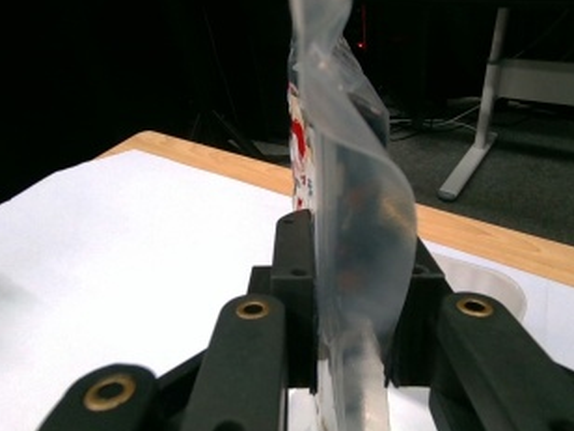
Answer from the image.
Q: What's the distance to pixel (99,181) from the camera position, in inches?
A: around 24.1 in
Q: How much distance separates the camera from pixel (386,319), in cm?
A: around 7.4 cm
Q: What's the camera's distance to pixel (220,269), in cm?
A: around 43.8 cm
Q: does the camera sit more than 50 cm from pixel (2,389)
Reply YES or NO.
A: NO
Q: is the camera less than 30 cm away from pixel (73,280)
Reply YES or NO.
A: NO
